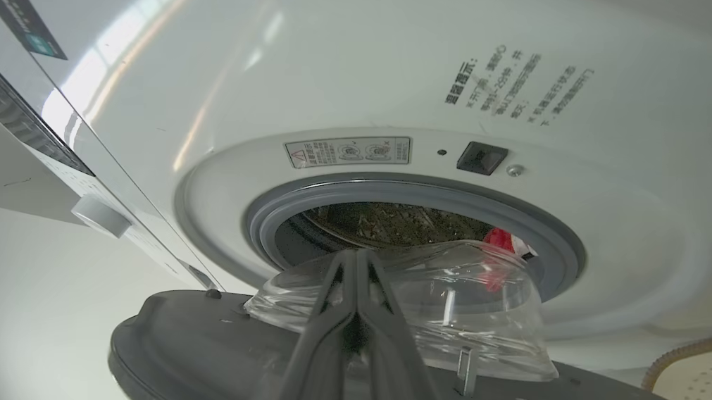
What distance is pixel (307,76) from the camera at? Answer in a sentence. Seen from the camera, pixel (307,76) lies at a depth of 13.8 centimetres.
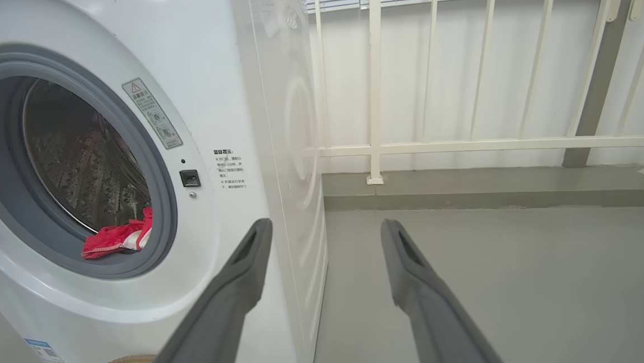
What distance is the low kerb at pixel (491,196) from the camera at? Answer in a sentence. Seen from the camera, the low kerb at pixel (491,196) lies at a depth of 100.7 centimetres.
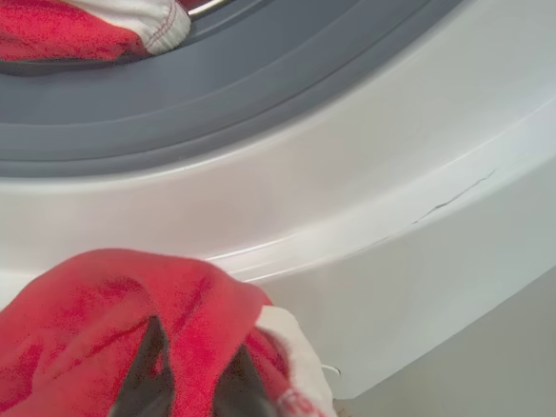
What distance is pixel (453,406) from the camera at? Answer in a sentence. Seen from the camera, pixel (453,406) lies at a depth of 52.8 centimetres.
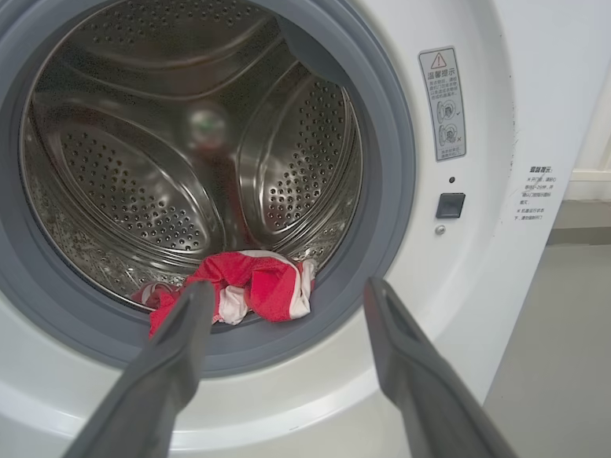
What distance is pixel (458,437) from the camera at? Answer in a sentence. Seen from the camera, pixel (458,437) lies at a depth of 6.2 centimetres.
